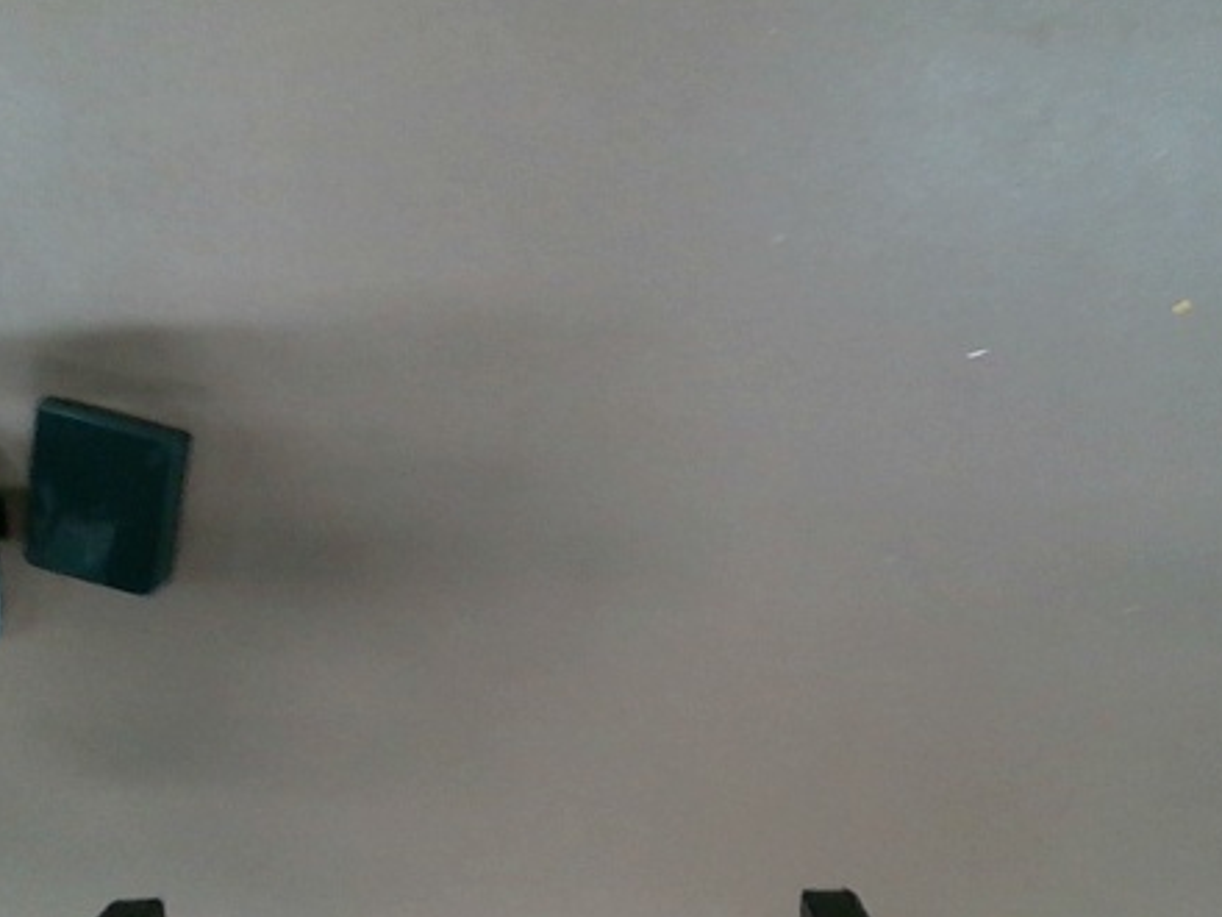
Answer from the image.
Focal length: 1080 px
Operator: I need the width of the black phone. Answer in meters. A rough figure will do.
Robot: 0.07 m
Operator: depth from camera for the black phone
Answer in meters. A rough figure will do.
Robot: 0.50 m
